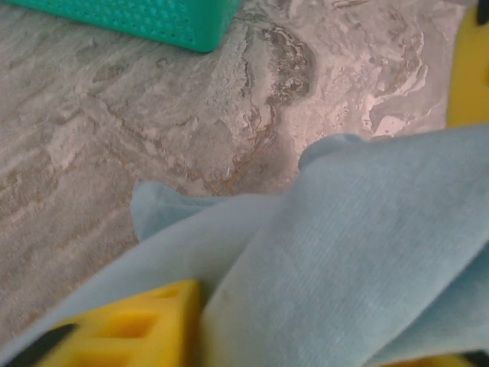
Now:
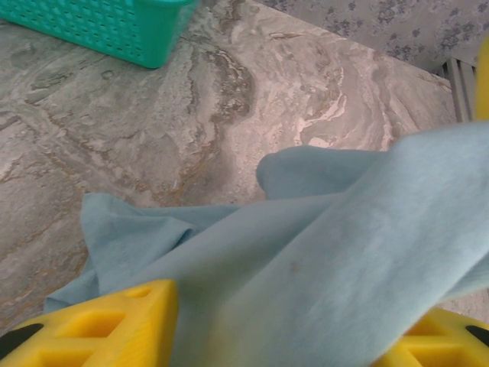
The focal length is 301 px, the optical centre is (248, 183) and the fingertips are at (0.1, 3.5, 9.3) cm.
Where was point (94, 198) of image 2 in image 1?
[144, 187]
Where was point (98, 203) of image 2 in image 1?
[148, 192]
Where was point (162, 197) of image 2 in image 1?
[214, 186]
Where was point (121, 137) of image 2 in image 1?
[174, 124]
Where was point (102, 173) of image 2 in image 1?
[155, 162]
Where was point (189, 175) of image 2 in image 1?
[243, 162]
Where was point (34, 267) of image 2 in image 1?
[91, 254]
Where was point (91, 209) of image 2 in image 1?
[140, 198]
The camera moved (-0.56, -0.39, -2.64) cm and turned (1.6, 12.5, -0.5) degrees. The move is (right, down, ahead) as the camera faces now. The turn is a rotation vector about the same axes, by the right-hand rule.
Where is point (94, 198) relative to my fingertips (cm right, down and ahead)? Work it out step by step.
In image 1: (144, 187)
Lens distortion: small
With the camera's turn undone = (144, 187) rotated by (-1.6, -12.5, 0.5) degrees = (63, 195)
Parallax in x = 63 - 94 = -31 px
Pixels from centre = 63 - 248 = -185 px
Depth = (focal length × move right - pixels from centre × move ahead) / parallax = (301 × (-0.56) - (-185) × (-2.64)) / (-31) = (-168.56 - 488.4) / (-31) = -656.96 / (-31) = 21.2 cm
Right of the camera = (x - centre x) × depth / focal length = (94 - 248) × 21.2 / 301 = -10.8 cm
Down from the camera = (y - centre y) × depth / focal length = (198 - 183) × 21.2 / 301 = 1.1 cm
From the fingertips = (right, down, depth) - fingertips = (-10.8, 1.1, 21.2) - (0.1, 3.5, 9.3) = (-10.9, -2.4, 11.9) cm
Between the fingers? no
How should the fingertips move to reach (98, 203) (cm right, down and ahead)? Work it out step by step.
In image 1: (148, 192)
Lens distortion: small
With the camera's turn undone = (148, 192) rotated by (-1.6, -12.5, 0.5) degrees = (68, 201)
Parallax in x = 68 - 98 = -30 px
Pixels from centre = 68 - 248 = -180 px
Depth = (focal length × move right - pixels from centre × move ahead) / parallax = (301 × (-0.56) - (-180) × (-2.64)) / (-30) = (-168.56 - 475.2) / (-30) = -643.76 / (-30) = 21.5 cm
Right of the camera = (x - centre x) × depth / focal length = (98 - 248) × 21.5 / 301 = -10.7 cm
Down from the camera = (y - centre y) × depth / focal length = (203 - 183) × 21.5 / 301 = 1.4 cm
From the fingertips = (right, down, depth) - fingertips = (-10.7, 1.4, 21.5) - (0.1, 3.5, 9.3) = (-10.8, -2.1, 12.2) cm
Between the fingers? no
